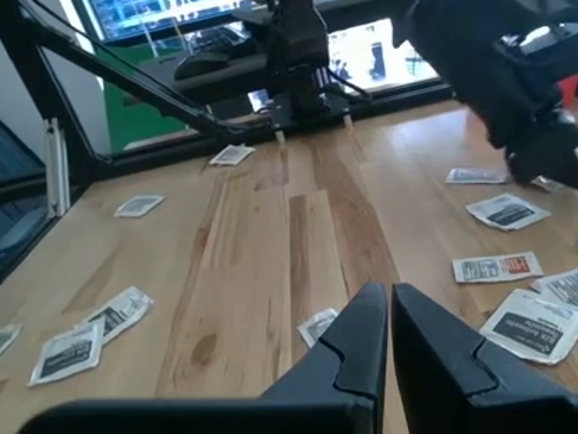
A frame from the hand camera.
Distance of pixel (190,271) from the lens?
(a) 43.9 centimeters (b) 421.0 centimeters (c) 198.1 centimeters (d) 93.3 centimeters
a
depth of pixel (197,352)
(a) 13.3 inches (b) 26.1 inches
a
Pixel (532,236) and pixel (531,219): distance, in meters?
0.026 meters.
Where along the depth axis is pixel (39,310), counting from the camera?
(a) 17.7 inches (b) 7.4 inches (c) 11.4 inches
a
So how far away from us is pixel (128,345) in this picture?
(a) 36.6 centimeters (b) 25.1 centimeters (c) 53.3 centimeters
a
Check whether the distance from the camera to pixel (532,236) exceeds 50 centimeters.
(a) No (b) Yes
a
